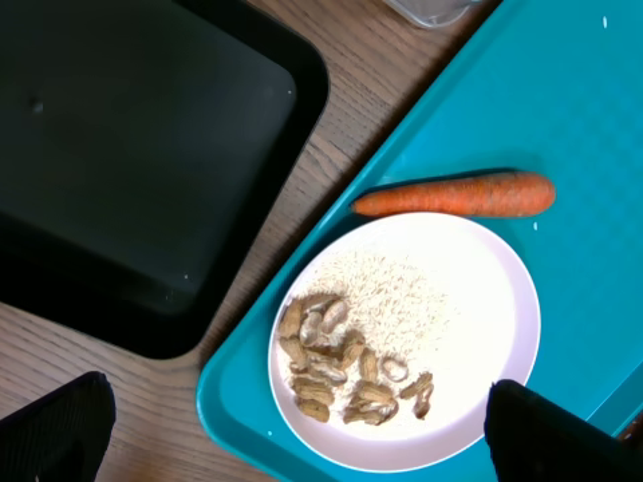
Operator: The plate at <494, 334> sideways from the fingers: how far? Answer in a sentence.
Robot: The sideways correction needed to align the end effector with the plate at <494, 334> is 13.8 cm to the right.
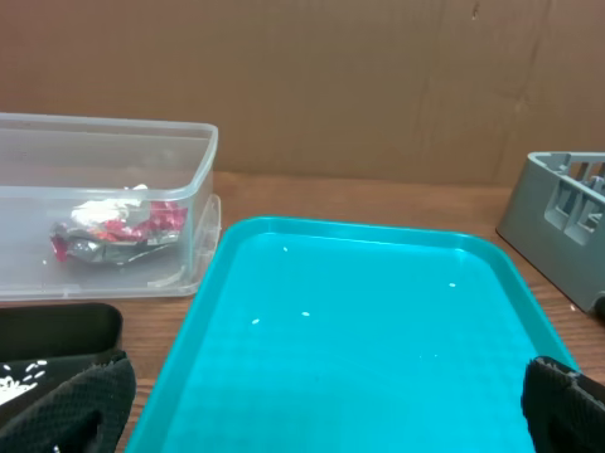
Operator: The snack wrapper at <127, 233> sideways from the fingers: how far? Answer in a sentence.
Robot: The sideways correction needed to align the end effector with the snack wrapper at <127, 233> is 15.7 cm to the left.
